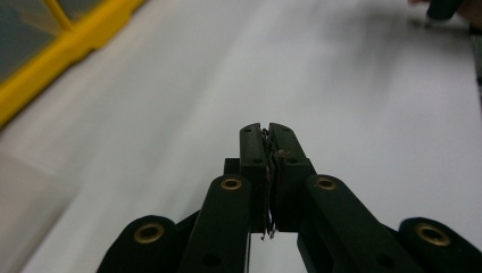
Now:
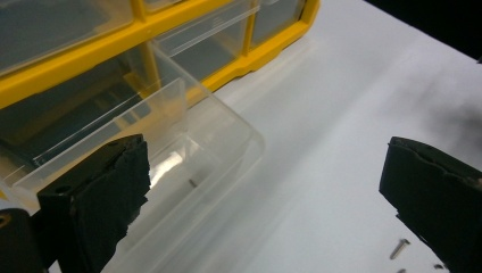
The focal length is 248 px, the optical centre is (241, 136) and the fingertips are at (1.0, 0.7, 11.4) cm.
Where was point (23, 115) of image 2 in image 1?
out of view
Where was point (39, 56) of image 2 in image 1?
out of view
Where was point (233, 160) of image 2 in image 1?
out of view
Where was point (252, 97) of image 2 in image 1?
[102, 79]
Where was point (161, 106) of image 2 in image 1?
out of view
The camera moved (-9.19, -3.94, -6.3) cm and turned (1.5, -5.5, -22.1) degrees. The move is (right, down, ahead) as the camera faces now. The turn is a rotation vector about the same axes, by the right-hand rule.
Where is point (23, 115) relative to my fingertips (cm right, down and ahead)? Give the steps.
In image 1: out of view, so can't triangulate
Depth by eye ≈ 20.4 cm
Right of the camera ≈ -18.2 cm
Down from the camera ≈ -1.8 cm
From the fingertips = (right, down, depth) - fingertips = (-18.2, -1.8, 20.4) - (1.0, 0.7, 11.4) = (-19.2, -2.5, 9.0) cm
If I closed now, would that point be between the fingertips? no
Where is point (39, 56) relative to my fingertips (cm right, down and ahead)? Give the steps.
In image 1: out of view, so can't triangulate
Depth by eye ≈ 13.8 cm
Right of the camera ≈ -11.4 cm
Down from the camera ≈ -4.5 cm
From the fingertips = (right, down, depth) - fingertips = (-11.4, -4.5, 13.8) - (1.0, 0.7, 11.4) = (-12.4, -5.2, 2.4) cm
If I closed now, would that point be between the fingertips? no
